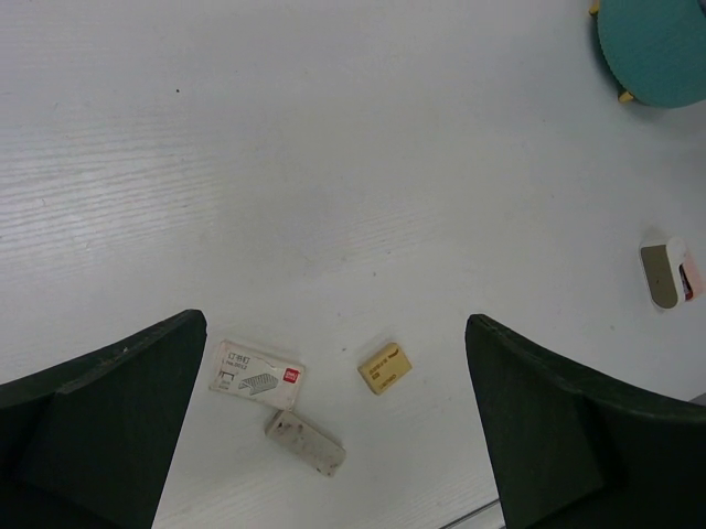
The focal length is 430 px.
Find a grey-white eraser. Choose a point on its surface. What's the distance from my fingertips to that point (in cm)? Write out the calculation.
Where the fingertips would meet: at (332, 320), depth ≈ 14.9 cm
Grey-white eraser: at (305, 442), depth ≈ 27.8 cm
Forward = object depth − fingertip depth = 27.8 − 14.9 = 12.9 cm
Right of the fingertips ≈ -2.3 cm
Down from the fingertips ≈ 9.4 cm
Distance = √(forward² + right² + down²) = √(12.9² + (-2.3)² + 9.4²) = 16.1 cm
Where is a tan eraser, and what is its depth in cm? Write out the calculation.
Position in the image: (385, 367)
Opposite edges: (366, 382), (404, 352)
Size in the image = √((404 − 366)² + (382 − 352)²) = 48 px
Physical size ≈ 3.4 cm
Distance from the camera = focal length × physical size / size in the image = 430 × 3.4 / 48 = 30.5 cm
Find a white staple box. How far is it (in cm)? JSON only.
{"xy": [256, 375], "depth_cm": 26.8}
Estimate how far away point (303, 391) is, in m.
0.290
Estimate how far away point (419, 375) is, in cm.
31.8
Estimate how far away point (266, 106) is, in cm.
29.9
